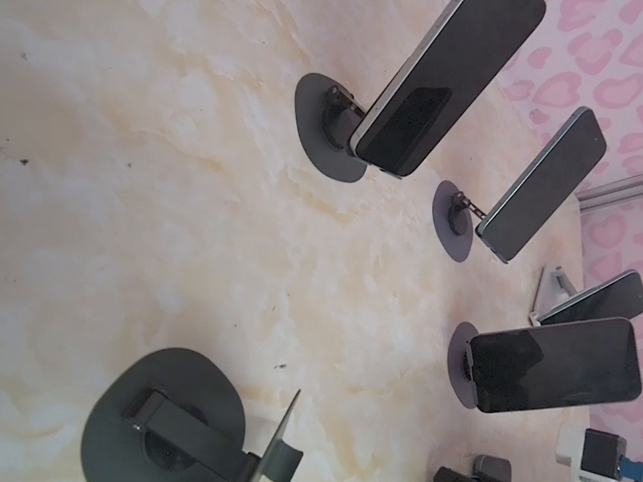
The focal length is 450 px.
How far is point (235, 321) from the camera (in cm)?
27.9
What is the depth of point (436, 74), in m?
0.296
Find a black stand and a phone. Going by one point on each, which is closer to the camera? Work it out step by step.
Black stand: pixel (326, 108), depth ≈ 36.4 cm
Phone: pixel (490, 17), depth ≈ 28.0 cm
Comparison: 28.0 < 36.4
Answer: phone
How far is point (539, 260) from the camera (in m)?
0.703
